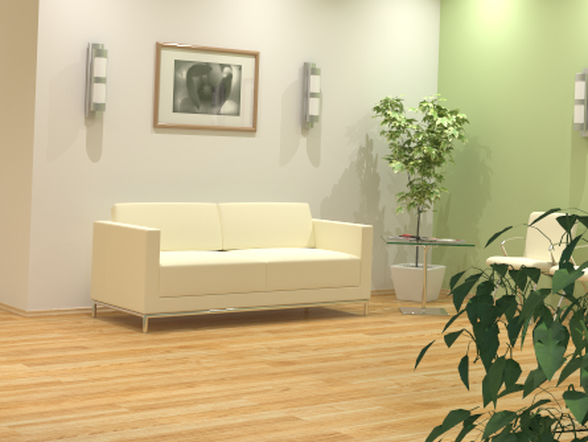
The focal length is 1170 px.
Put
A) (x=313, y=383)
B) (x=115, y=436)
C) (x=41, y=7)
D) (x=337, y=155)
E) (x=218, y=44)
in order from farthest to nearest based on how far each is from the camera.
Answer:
(x=337, y=155) > (x=218, y=44) > (x=41, y=7) > (x=313, y=383) > (x=115, y=436)

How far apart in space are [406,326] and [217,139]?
228 cm

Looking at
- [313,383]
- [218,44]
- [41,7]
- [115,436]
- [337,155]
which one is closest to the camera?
[115,436]

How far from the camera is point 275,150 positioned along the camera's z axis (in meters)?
10.3

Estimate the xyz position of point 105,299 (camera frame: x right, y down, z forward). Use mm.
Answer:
(-1418, 585, 8995)

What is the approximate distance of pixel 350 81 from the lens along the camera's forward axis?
1073 centimetres

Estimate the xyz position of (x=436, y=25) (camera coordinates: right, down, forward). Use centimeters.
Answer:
(139, -190, 1128)

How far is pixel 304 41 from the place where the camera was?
1040cm

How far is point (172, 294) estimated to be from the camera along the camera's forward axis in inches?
339

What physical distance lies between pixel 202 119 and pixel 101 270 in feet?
5.33

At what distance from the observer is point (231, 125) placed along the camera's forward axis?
10.0 metres

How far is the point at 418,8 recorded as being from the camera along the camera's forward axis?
11135 millimetres

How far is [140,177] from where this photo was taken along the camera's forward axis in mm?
9570

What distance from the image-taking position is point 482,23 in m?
10.8

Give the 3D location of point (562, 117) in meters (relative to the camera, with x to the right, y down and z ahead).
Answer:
(2.33, -0.90, 10.03)

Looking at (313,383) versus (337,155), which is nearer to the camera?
(313,383)

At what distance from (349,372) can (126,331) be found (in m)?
2.04

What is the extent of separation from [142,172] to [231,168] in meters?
0.85

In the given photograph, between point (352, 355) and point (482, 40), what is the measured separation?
4.15 m

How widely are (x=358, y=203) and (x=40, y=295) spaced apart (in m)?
3.15

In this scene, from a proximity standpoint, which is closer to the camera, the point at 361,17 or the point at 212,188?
the point at 212,188

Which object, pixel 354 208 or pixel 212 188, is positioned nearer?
pixel 212 188

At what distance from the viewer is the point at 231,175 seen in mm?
10065
